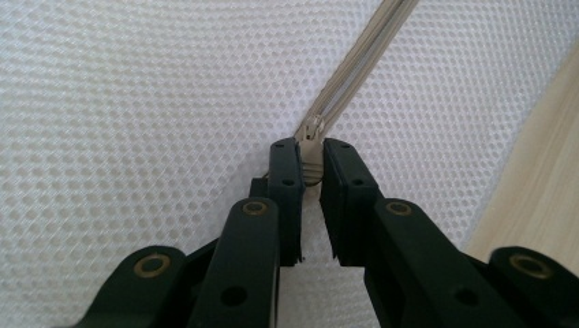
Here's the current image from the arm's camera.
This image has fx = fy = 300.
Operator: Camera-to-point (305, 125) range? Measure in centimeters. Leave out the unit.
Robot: 12
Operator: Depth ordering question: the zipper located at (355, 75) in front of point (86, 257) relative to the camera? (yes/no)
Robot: No.
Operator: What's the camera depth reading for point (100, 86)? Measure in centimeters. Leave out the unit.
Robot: 11
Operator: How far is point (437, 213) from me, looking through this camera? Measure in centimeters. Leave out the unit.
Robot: 13
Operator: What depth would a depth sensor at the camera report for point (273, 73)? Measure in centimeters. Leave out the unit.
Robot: 12
